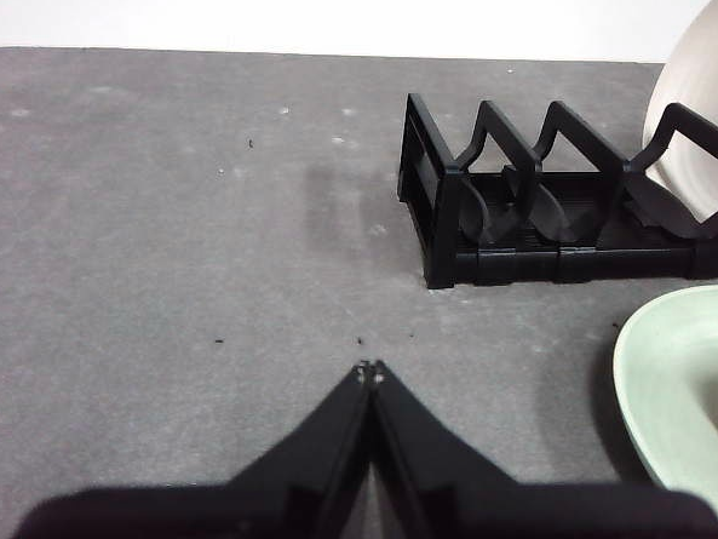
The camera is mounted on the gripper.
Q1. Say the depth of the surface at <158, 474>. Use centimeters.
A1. 22.8

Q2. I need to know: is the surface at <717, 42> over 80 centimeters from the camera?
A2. No.

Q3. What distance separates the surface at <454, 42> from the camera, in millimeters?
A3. 720

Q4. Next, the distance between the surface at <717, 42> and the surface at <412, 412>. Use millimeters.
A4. 438

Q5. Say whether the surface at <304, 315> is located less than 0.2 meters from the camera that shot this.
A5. No.

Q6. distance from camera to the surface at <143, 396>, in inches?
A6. 10.2

